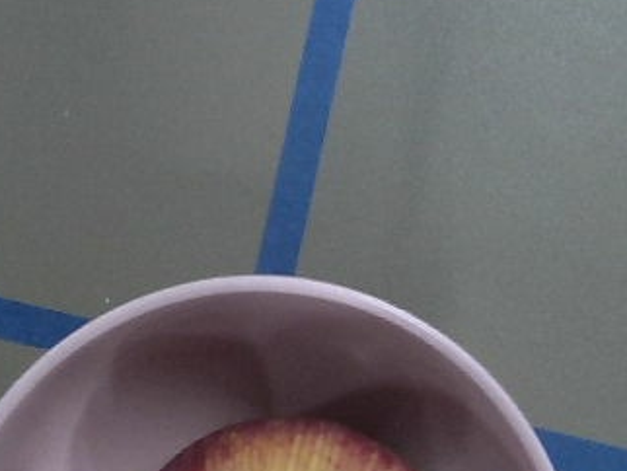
the surface at [421, 265] farther than the surface at [32, 431] by: 5.0 cm.
depth of the bowl seen at [22, 421]: 17.4 cm.
how much farther the surface at [374, 139] is than the surface at [201, 403]: 3.1 cm.
the surface at [0, 168] camera range: 22.4 cm.
sensor-to-surface at [433, 257] distance: 22.9 cm.
